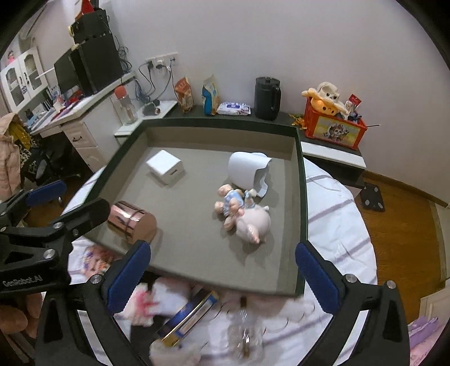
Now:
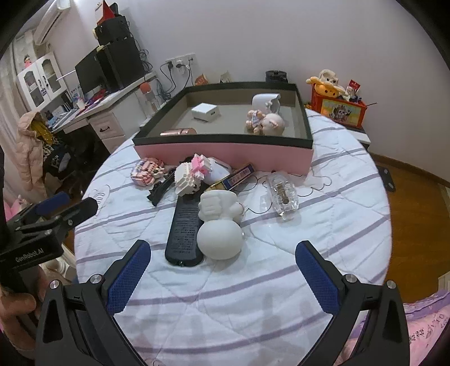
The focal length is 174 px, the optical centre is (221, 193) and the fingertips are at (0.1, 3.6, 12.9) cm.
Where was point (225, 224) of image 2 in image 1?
out of view
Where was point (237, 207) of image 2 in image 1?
[190, 364]
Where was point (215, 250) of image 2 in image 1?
out of view
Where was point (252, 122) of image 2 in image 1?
[224, 208]
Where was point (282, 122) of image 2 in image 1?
[267, 226]
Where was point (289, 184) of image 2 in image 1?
[256, 328]
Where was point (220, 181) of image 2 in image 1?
[172, 330]
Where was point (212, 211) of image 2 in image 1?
out of view
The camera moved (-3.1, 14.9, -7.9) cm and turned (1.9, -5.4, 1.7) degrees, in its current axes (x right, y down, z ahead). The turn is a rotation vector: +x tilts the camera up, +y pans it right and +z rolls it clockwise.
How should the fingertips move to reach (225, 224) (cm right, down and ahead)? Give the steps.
Match in image 1: out of view, so can't triangulate
Estimated depth ≈ 16.3 cm
Right of the camera = (x - centre x) * depth / focal length = (225 - 221) * 16.3 / 174 = 0.4 cm
Down from the camera = (y - centre y) * depth / focal length = (224 - 193) * 16.3 / 174 = 2.9 cm
From the fingertips = (right, down, depth) - fingertips = (0.4, 2.9, 16.3) - (0.1, 3.6, 12.9) = (0.3, -0.7, 3.4) cm
Would closing now pinch that exact spot? no
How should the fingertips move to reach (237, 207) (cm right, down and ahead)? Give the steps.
Match in image 1: (190, 364)
Lens distortion: too large to triangulate
Estimated depth ≈ 17.8 cm
Right of the camera = (x - centre x) * depth / focal length = (237 - 221) * 17.8 / 174 = 1.6 cm
Down from the camera = (y - centre y) * depth / focal length = (207 - 193) * 17.8 / 174 = 1.4 cm
From the fingertips = (right, down, depth) - fingertips = (1.6, 1.4, 17.8) - (0.1, 3.6, 12.9) = (1.5, -2.2, 4.9) cm
Would closing now pinch that exact spot? no
